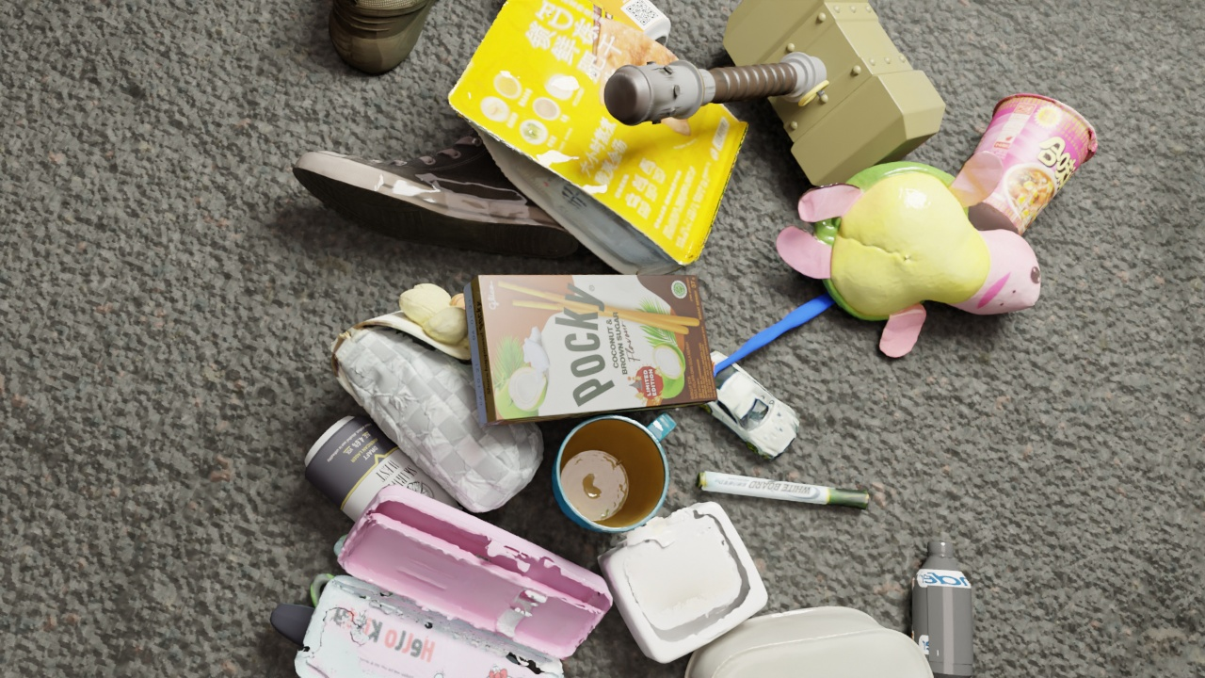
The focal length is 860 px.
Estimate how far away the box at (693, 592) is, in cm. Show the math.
Endpoints: (621, 615), (746, 547)
Real span ≈ 11.1 cm
Apparent span = √((746 − 621)² + (615 − 547)²) = 142 px
Depth = focal length × real span ÷ apparent span = 860 × 11.1 ÷ 142 = 67.2 cm
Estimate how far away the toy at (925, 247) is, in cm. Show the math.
Endpoints: (777, 238), (1039, 295)
Real span ≈ 23.0 cm
Apparent span = √((1039 − 777)² + (295 − 238)²) = 268 px
Depth = focal length × real span ÷ apparent span = 860 × 23.0 ÷ 268 = 73.8 cm
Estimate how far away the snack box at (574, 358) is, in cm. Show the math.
Endpoints: (471, 352), (705, 328)
Real span ≈ 17.5 cm
Apparent span = √((705 − 471)² + (352 − 328)²) = 235 px
Depth = focal length × real span ÷ apparent span = 860 × 17.5 ÷ 235 = 64.0 cm
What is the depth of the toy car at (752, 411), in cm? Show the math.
Endpoints: (715, 376), (793, 439)
Real span ≈ 8.5 cm
Apparent span = √((793 − 715)² + (439 − 376)²) = 100 px
Depth = focal length × real span ÷ apparent span = 860 × 8.5 ÷ 100 = 73.1 cm
